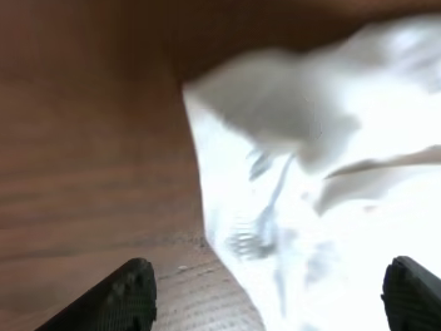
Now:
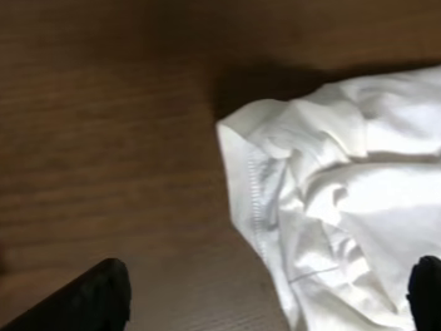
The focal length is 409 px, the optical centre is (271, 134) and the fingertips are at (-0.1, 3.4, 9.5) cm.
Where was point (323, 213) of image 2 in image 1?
[343, 234]
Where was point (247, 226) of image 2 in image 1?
[228, 249]
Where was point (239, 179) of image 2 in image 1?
[218, 179]
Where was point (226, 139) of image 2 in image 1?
[196, 116]
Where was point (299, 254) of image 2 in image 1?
[305, 292]
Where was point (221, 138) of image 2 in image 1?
[189, 112]
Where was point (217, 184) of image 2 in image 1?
[186, 185]
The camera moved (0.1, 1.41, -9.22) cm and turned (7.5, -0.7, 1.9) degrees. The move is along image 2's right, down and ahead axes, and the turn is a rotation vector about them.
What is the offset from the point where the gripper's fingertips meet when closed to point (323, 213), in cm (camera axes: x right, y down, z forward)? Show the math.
In image 1: (343, 234)
Lens distortion: small
With the camera's turn undone = (343, 234) rotated by (-7.5, 0.7, -1.9) degrees = (356, 291)
Disparity in y = 291 - 213 = 78 px
Pixels from centre = 291 - 134 = 157 px
Depth = (focal length × move down - pixels from centre × move ahead) / disparity = (409 × 1.41 - 157 × (-9.22)) / 78 = (576.69 - (-1447.54)) / 78 = 2024.23 / 78 = 26.0 cm
Right of the camera = (x - centre x) × depth / focal length = (323 - 271) × 26.0 / 409 = 3.3 cm
Down from the camera = (y - centre y) × depth / focal length = (213 - 134) × 26.0 / 409 = 5.0 cm
Offset = (right, down, depth) - fingertips = (3.3, 5.0, 26.0) - (-0.1, 3.4, 9.5) = (3.4, 1.6, 16.5) cm
Between the fingers? no
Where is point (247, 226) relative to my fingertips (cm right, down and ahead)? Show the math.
In image 1: (228, 249)
Lens distortion: small
With the camera's turn undone = (228, 249) rotated by (-7.5, 0.7, -1.9) degrees = (236, 311)
Disparity in y = 311 - 226 = 85 px
Pixels from centre = 311 - 134 = 177 px
Depth = (focal length × move down - pixels from centre × move ahead) / disparity = (409 × 1.41 - 177 × (-9.22)) / 85 = (576.69 - (-1631.94)) / 85 = 2208.63 / 85 = 26.0 cm
Right of the camera = (x - centre x) × depth / focal length = (247 - 271) × 26.0 / 409 = -1.5 cm
Down from the camera = (y - centre y) × depth / focal length = (226 - 134) × 26.0 / 409 = 5.8 cm
Offset = (right, down, depth) - fingertips = (-1.5, 5.8, 26.0) - (-0.1, 3.4, 9.5) = (-1.4, 2.4, 16.5) cm
Between the fingers? no
